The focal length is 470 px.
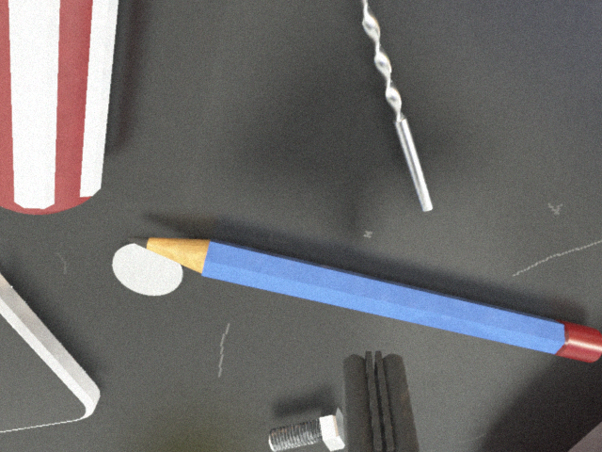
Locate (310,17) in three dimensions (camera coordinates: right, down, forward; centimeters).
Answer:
(0.2, -4.1, 9.4)

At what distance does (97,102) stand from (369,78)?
5.4 centimetres

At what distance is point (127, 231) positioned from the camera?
4.99 inches

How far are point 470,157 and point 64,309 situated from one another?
123 mm

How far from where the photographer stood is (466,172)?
0.11 m

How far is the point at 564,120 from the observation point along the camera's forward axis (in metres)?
0.10

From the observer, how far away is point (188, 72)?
0.10m

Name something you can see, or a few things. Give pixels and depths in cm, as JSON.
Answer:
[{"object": "coin", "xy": [146, 270], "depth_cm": 13.2}, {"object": "bolt", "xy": [311, 432], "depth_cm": 16.5}, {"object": "pencil", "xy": [377, 296], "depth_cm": 12.5}]

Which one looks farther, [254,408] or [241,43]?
[254,408]

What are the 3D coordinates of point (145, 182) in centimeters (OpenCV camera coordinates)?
(-3.8, -1.1, 11.8)

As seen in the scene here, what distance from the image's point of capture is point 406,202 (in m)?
0.12

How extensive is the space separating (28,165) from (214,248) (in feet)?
0.15

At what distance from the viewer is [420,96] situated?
0.10 m

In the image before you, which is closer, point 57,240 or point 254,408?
point 57,240

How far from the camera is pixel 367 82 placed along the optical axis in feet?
0.33

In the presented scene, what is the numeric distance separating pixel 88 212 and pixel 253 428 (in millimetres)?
104

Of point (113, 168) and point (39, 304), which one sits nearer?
point (113, 168)

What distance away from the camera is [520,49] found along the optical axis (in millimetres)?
95
